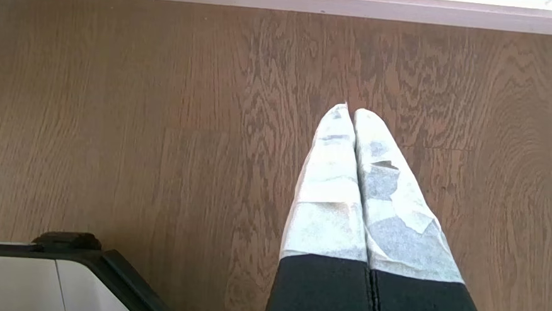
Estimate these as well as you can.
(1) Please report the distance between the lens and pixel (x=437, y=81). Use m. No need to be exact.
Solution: 0.68
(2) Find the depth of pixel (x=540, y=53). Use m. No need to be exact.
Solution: 0.67
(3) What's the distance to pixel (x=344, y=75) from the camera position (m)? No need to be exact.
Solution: 0.69
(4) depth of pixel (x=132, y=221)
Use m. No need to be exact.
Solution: 0.67
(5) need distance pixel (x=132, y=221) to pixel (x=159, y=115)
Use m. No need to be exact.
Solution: 0.18
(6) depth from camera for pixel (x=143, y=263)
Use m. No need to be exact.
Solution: 0.67
